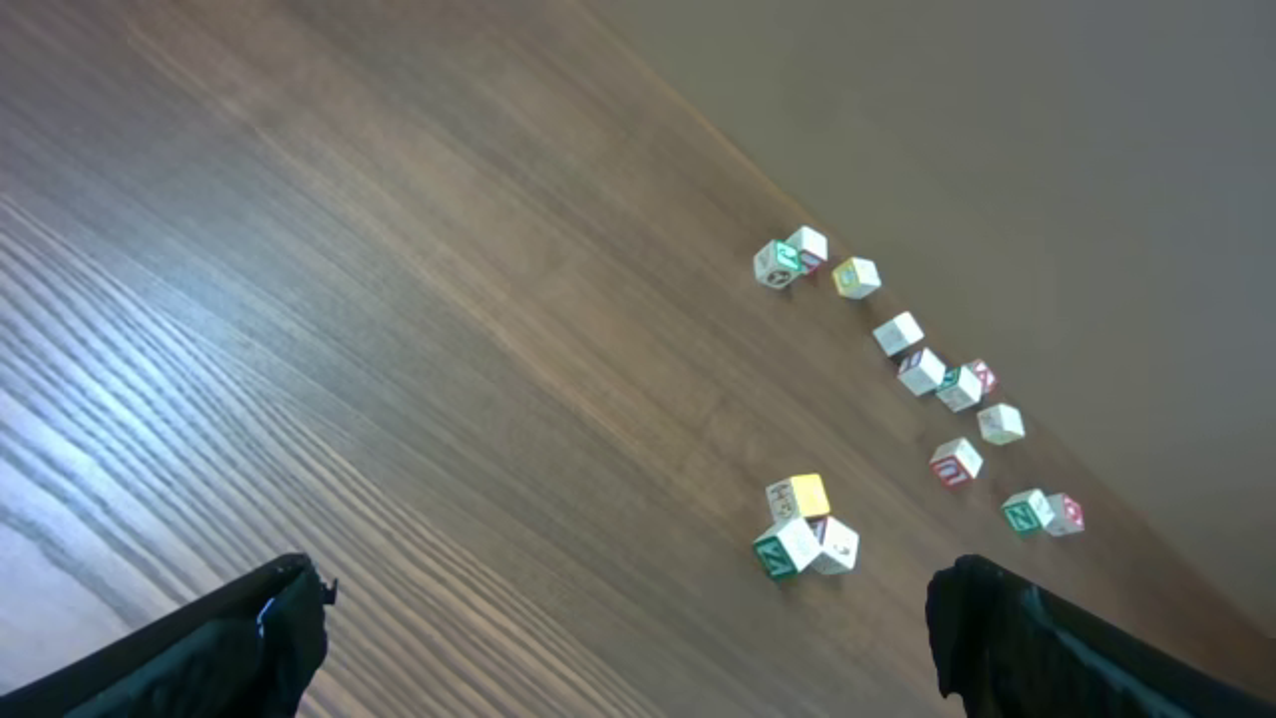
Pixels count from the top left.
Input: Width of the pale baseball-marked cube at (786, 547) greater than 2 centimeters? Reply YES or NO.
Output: YES
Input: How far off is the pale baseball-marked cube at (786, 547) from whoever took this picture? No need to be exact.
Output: approx. 44 centimeters
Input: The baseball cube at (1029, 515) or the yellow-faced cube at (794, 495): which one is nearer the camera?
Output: the yellow-faced cube
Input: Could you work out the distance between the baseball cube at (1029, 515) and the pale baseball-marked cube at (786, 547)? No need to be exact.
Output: approx. 32 centimeters
